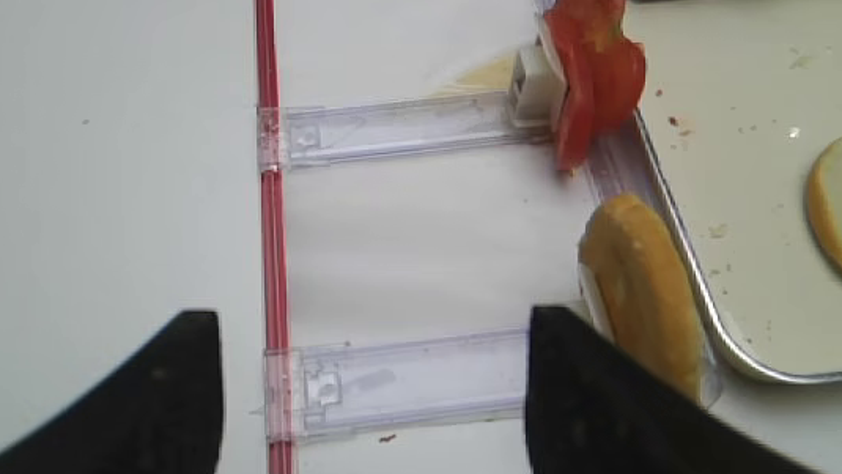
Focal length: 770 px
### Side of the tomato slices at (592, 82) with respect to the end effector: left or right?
right

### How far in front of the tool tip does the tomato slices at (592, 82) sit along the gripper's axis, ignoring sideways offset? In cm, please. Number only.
24.7

